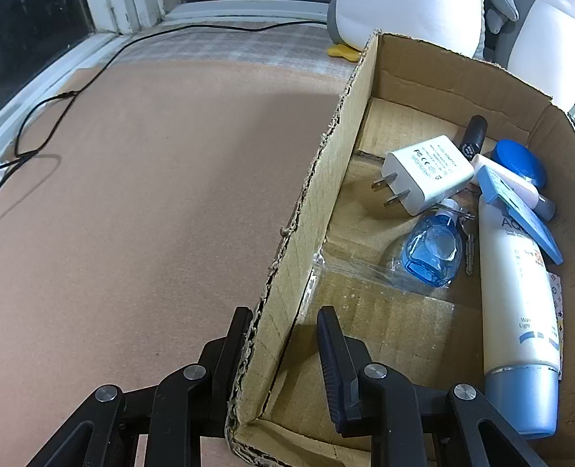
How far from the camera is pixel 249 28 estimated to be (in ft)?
1.099

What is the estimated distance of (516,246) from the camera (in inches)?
4.78

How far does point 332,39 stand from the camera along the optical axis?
0.951ft

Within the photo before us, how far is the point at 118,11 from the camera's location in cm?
32.4

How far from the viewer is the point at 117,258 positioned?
0.154 meters

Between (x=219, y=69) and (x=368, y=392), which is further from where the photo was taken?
(x=219, y=69)

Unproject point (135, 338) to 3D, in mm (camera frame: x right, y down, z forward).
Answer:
(-77, 53, 130)

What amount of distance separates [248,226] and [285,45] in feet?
0.844

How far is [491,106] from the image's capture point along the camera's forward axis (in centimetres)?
18.7

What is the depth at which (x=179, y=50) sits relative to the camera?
0.305 metres

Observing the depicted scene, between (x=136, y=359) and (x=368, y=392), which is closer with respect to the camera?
(x=368, y=392)

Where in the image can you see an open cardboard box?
(316, 189)

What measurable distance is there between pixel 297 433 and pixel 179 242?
116 millimetres

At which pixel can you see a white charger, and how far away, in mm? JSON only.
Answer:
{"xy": [430, 174], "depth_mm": 147}

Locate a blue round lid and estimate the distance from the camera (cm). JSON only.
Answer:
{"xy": [519, 160], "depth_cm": 16.7}

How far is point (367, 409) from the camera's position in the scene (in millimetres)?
67

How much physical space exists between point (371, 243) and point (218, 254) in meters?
0.081

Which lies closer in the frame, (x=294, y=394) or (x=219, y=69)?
(x=294, y=394)

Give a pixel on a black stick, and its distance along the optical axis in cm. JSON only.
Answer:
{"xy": [474, 135], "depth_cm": 18.1}

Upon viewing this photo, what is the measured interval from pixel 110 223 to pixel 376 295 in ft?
0.535

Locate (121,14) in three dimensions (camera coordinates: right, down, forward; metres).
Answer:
(-0.273, -0.362, 0.330)

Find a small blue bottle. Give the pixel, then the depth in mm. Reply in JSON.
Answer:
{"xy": [432, 251], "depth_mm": 136}

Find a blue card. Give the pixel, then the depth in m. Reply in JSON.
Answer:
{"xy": [519, 213], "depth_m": 0.125}
